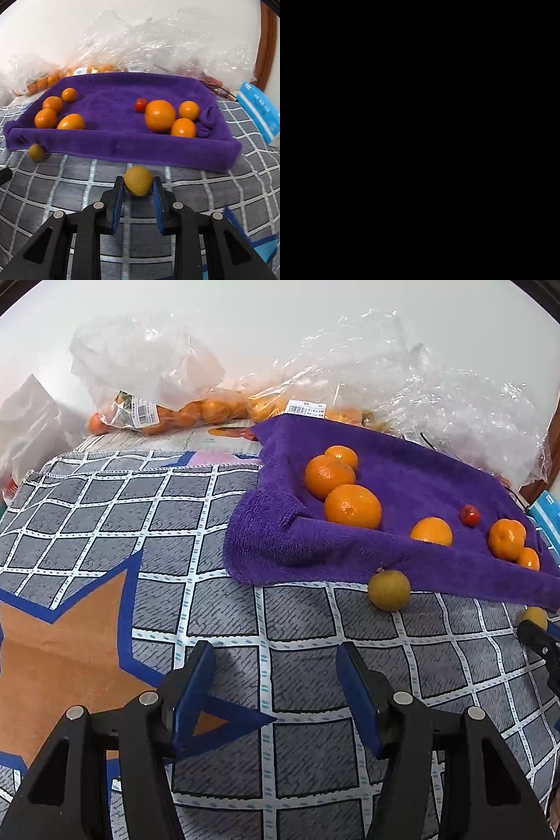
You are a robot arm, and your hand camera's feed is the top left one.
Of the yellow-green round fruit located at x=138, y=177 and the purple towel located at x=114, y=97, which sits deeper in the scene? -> the purple towel
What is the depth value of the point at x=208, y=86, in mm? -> 280 mm
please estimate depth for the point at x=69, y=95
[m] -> 0.227 m
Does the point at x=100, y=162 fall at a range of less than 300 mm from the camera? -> yep
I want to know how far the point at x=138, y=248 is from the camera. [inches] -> 3.3 in
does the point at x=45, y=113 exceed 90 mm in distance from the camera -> yep
